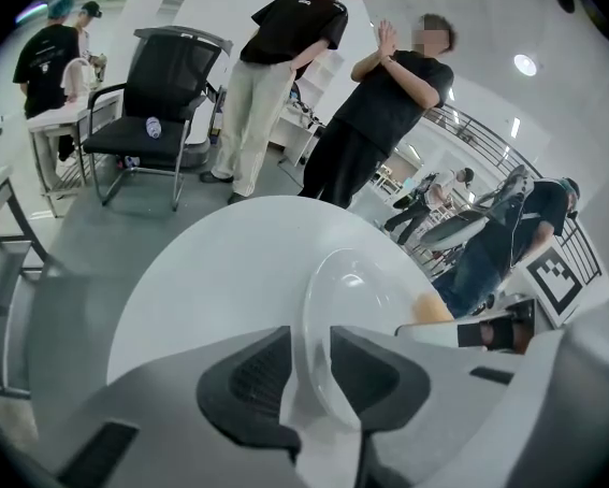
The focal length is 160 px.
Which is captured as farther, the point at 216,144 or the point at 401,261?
the point at 216,144

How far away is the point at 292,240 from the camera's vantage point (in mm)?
188

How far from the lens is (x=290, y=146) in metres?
2.548

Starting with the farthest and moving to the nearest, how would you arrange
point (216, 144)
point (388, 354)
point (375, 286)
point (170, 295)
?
point (216, 144)
point (375, 286)
point (170, 295)
point (388, 354)

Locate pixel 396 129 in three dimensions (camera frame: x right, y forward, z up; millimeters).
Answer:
(463, 655, 589)

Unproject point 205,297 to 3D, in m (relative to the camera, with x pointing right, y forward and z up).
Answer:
(-0.071, 0.103, -0.038)

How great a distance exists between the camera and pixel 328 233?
0.234 m

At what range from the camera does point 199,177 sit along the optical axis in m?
1.198

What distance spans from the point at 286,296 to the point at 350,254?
12.2 cm

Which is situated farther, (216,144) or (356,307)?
(216,144)

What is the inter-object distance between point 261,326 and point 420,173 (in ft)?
17.561

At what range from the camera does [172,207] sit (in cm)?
89.1

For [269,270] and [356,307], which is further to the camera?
[356,307]

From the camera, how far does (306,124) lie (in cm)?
198.9

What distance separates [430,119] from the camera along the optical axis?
3376 mm

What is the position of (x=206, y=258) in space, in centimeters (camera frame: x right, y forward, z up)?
(-7.9, 12.1, -1.1)

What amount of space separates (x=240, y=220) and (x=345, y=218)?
197mm

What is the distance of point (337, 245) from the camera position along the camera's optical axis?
0.226 m

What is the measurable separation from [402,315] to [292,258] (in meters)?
0.176

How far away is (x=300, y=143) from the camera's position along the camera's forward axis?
237.6 centimetres

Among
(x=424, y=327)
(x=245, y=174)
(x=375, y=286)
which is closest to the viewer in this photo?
(x=424, y=327)

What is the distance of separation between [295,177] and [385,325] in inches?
89.66

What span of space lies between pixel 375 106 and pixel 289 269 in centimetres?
91.2
